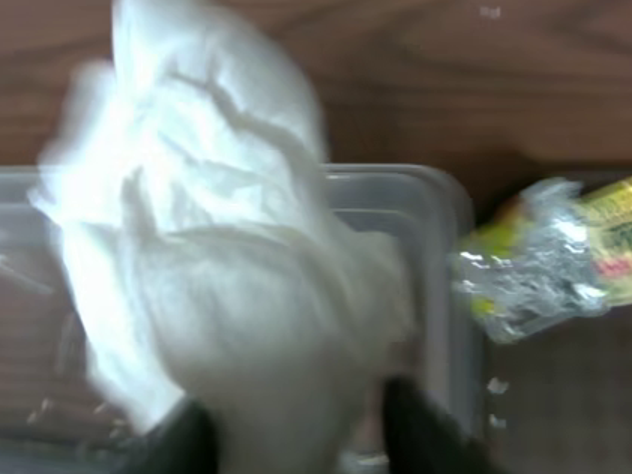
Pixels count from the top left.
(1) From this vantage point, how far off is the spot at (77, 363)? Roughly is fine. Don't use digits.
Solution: Twenty-eight centimetres
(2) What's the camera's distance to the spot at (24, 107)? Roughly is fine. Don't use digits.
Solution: Thirty-five centimetres
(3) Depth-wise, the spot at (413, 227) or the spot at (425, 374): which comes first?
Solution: The spot at (413, 227)
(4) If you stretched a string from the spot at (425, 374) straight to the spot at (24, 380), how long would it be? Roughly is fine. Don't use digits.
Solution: Twenty-three centimetres
